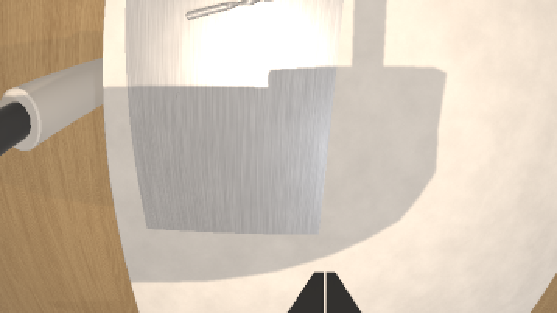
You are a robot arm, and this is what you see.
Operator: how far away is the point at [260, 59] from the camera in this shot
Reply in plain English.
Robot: I'd estimate 35.8 cm.
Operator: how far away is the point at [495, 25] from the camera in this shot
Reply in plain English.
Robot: I'd estimate 33.2 cm.
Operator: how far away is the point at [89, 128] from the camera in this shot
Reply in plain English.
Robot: I'd estimate 119.7 cm.
